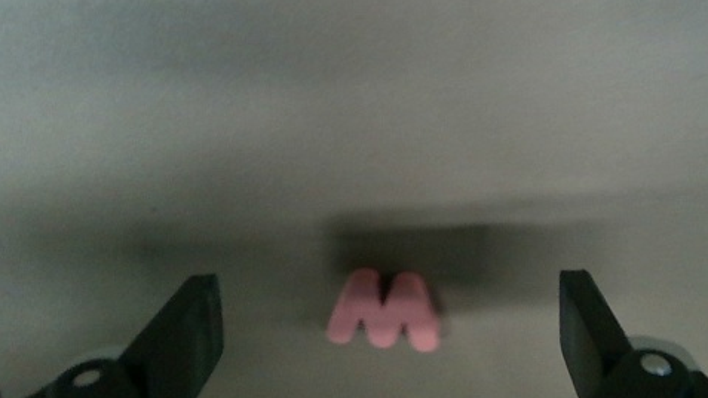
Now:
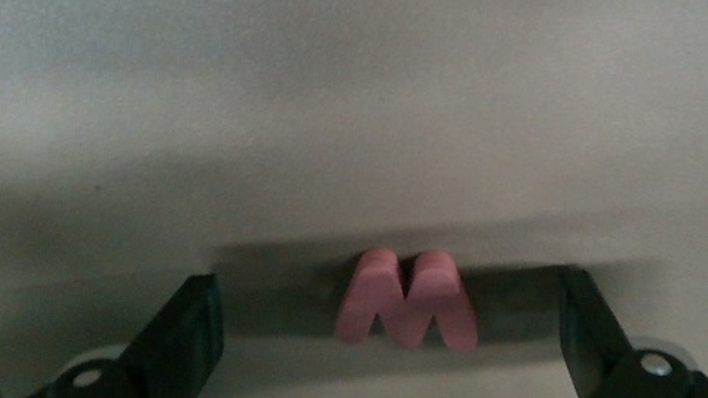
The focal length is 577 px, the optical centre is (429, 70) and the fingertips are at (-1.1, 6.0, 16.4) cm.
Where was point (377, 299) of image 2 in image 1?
[360, 308]
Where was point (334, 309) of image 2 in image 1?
[327, 311]
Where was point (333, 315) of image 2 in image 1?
[326, 315]
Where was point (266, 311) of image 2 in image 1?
[270, 308]
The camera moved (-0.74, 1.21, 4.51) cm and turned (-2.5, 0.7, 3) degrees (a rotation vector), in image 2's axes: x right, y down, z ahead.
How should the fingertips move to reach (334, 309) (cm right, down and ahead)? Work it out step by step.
Same point in image 1: (327, 311)
Lens distortion: small, but there's too little parallax to triangulate reliably
Depth ≈ 14.9 cm
Right of the camera = (x − centre x) × depth / focal length = (334 − 429) × 14.9 / 577 = -2.5 cm
Down from the camera = (y − centre y) × depth / focal length = (309 − 70) × 14.9 / 577 = 6.2 cm
Offset = (right, down, depth) − fingertips = (-2.5, 6.2, 14.9) − (-1.1, 6.0, 16.4) = (-1.4, 0.2, -1.5) cm
Between the fingers? yes
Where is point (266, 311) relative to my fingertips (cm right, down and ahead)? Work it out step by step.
Same point in image 1: (270, 308)
Lens distortion: small, but there's too little parallax to triangulate reliably
Depth ≈ 15.0 cm
Right of the camera = (x − centre x) × depth / focal length = (266 − 429) × 15.0 / 577 = -4.2 cm
Down from the camera = (y − centre y) × depth / focal length = (311 − 70) × 15.0 / 577 = 6.3 cm
Offset = (right, down, depth) − fingertips = (-4.2, 6.3, 15.0) − (-1.1, 6.0, 16.4) = (-3.1, 0.3, -1.4) cm
Between the fingers? maybe
